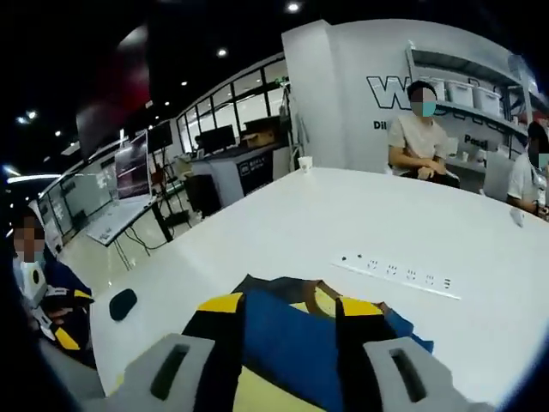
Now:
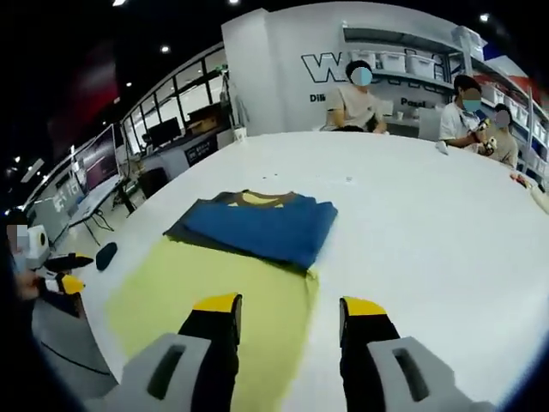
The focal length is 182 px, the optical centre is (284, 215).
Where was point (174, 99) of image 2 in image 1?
[231, 105]
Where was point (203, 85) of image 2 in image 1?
[262, 95]
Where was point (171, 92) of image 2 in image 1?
[229, 98]
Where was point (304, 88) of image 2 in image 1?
[368, 113]
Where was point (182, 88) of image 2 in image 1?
[239, 96]
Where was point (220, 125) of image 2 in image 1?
[277, 142]
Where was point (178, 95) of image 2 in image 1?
[236, 102]
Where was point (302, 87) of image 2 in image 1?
[366, 112]
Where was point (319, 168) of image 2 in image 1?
[412, 253]
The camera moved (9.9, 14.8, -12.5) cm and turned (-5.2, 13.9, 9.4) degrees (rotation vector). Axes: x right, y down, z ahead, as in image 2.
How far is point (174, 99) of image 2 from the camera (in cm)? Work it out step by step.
Same point in image 1: (231, 105)
Lens distortion: too large to triangulate
Depth by eye ≈ 312.7 cm
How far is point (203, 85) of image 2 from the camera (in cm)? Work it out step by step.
Same point in image 1: (262, 95)
Lens distortion: too large to triangulate
Depth by eye ≈ 281.6 cm
